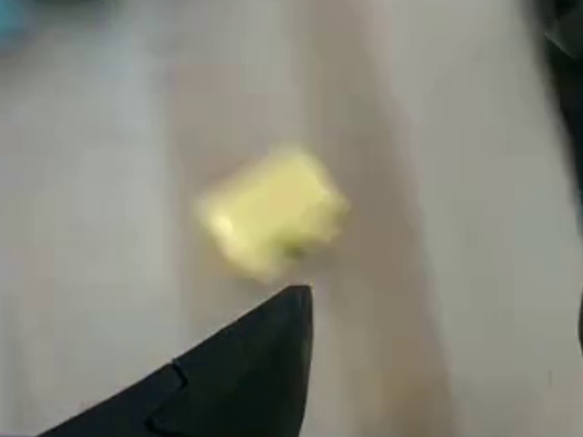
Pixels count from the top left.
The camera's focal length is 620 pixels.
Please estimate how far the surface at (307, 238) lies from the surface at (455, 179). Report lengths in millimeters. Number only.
66
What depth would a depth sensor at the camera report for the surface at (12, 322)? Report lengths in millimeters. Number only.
180
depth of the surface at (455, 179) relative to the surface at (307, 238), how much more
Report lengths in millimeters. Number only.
38
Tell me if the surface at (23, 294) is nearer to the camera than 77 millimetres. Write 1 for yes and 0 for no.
0
